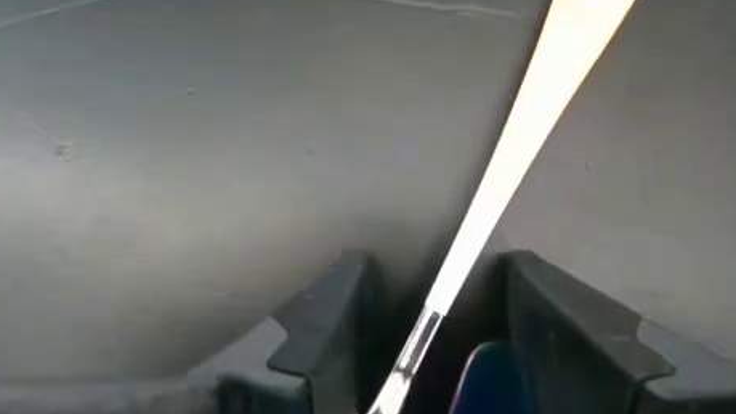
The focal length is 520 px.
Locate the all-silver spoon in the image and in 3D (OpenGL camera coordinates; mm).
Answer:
(523, 161), at (33, 10, -108)

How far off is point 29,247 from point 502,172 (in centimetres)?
10.1

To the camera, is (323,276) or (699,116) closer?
(323,276)

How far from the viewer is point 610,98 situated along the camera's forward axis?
111 millimetres

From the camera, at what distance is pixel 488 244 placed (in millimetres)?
108

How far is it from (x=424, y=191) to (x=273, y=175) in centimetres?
3.2

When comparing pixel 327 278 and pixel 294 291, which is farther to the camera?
pixel 294 291

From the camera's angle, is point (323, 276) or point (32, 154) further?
point (32, 154)

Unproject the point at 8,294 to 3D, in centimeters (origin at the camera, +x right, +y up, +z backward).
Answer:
(-7.5, -1.8, -11.2)

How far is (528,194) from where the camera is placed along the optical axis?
4.29 inches

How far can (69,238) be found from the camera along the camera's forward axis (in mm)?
112

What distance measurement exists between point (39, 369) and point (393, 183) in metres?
0.082

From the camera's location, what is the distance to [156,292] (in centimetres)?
11.0

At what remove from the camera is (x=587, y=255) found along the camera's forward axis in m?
0.107

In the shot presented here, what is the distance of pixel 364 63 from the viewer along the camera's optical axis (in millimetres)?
114

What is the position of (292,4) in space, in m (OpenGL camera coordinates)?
(-0.017, 0.046, -0.117)

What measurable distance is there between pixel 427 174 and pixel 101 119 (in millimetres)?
72

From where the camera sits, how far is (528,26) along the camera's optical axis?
0.372ft
